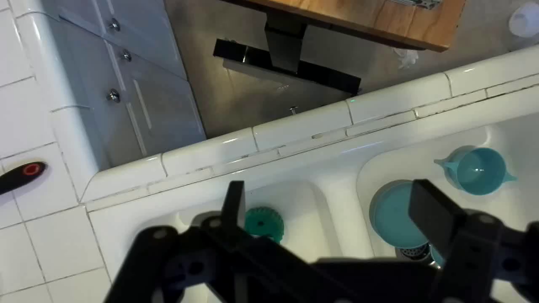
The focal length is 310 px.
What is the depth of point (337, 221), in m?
0.54
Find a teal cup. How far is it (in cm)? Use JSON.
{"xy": [481, 171], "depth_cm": 66.2}
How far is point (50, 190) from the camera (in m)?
0.52
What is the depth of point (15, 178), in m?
0.50
